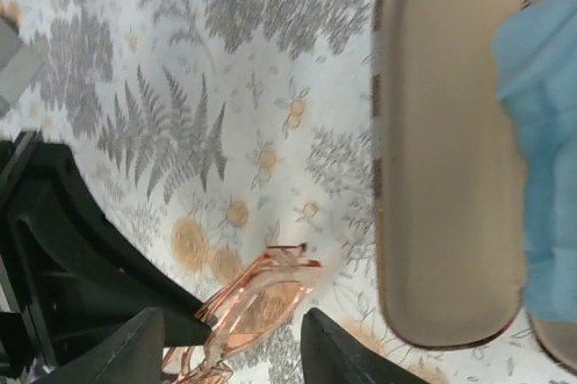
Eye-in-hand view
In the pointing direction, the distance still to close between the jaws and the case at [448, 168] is 9.4 cm.
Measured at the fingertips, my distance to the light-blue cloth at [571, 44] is 15.5 cm.
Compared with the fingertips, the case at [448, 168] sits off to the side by 9.9 cm to the right.
